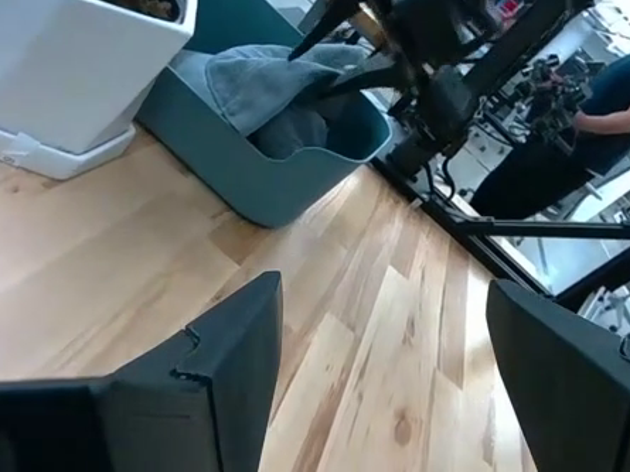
The depth at the grey hat near (266, 84) is 417 millimeters.
The side-to-side move that centers the gripper on the grey hat near (266, 84) is 99 millimeters to the left.
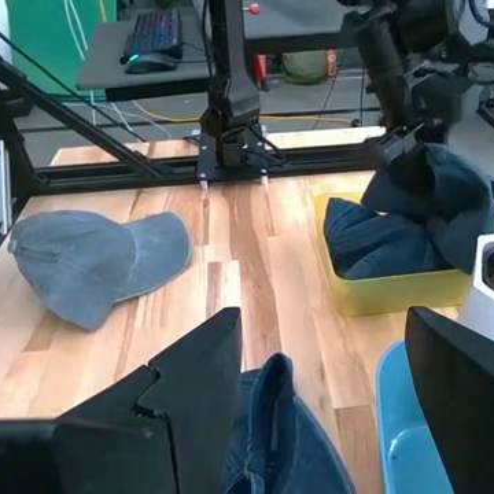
The depth at the hat near (434, 192) is 517 millimeters.
The side-to-side move that centers the gripper on the hat near (434, 192) is 156 millimeters to the right.
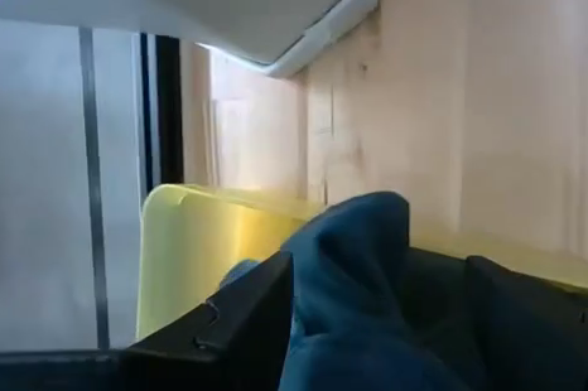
The depth at the dark blue hat near (351, 247) is 124 millimeters.
The side-to-side move that centers the gripper on the dark blue hat near (351, 247) is 11 millimeters to the left.
